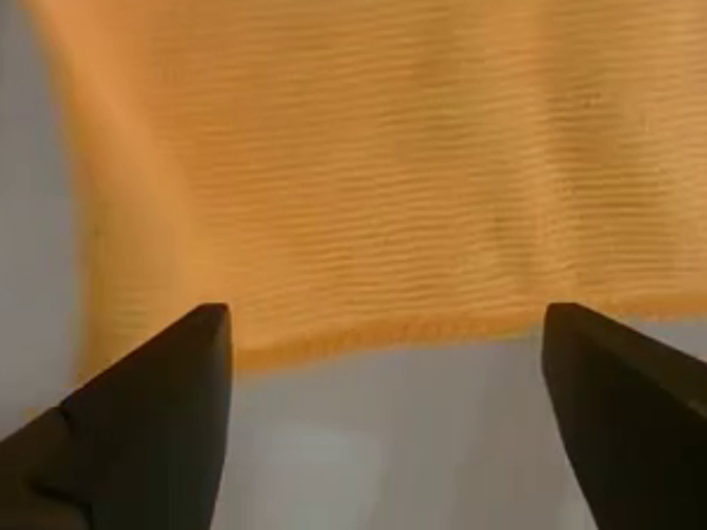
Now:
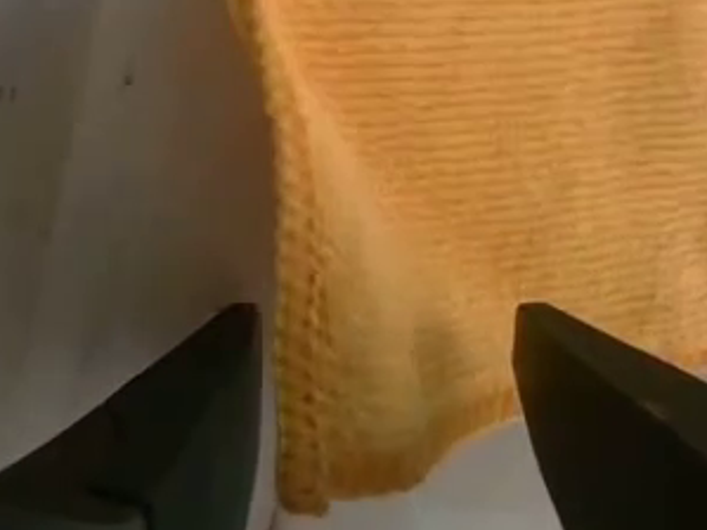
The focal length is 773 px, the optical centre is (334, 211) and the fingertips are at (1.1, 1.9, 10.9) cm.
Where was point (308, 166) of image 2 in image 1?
[112, 176]
